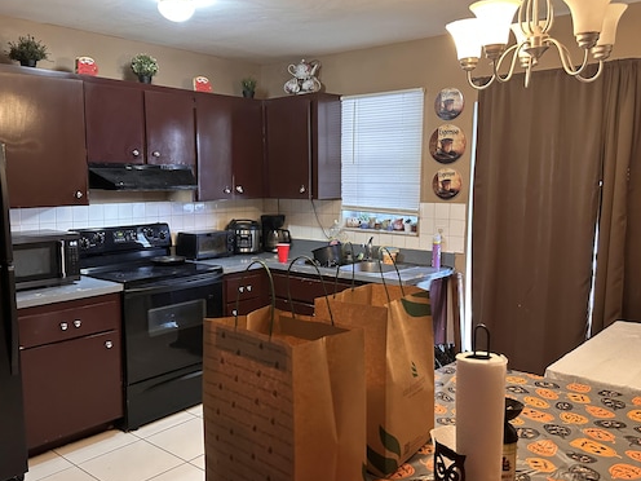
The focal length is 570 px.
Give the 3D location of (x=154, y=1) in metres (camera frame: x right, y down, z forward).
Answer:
(-0.88, -1.26, 2.97)

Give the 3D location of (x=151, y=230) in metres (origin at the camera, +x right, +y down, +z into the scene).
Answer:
(-1.21, -0.07, 4.00)

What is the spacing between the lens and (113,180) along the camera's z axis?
134 inches

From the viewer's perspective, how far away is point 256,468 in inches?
40.3

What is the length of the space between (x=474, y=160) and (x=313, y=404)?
9.93 ft

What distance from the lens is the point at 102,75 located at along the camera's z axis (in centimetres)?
368

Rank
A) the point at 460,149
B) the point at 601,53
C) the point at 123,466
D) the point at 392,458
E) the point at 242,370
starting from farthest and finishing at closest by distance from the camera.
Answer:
1. the point at 460,149
2. the point at 123,466
3. the point at 601,53
4. the point at 392,458
5. the point at 242,370

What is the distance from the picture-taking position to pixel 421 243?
4.02m

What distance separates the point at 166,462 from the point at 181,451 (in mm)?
129

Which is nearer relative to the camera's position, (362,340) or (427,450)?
(362,340)

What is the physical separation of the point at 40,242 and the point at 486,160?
2678 millimetres

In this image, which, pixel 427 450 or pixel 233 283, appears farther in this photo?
pixel 233 283

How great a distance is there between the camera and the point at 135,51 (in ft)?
12.6

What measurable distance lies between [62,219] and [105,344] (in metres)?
0.93

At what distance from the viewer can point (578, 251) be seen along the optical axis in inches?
130

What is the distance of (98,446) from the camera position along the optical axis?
3.08 m

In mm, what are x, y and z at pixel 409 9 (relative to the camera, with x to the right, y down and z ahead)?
(488, -1280, 3191)

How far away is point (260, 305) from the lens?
400cm

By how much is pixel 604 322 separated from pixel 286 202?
8.24ft

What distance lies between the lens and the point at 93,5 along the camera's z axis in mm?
3031

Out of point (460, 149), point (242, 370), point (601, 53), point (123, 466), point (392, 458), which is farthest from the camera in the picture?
point (460, 149)

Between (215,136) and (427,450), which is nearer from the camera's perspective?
(427,450)

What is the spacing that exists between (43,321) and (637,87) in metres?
3.34
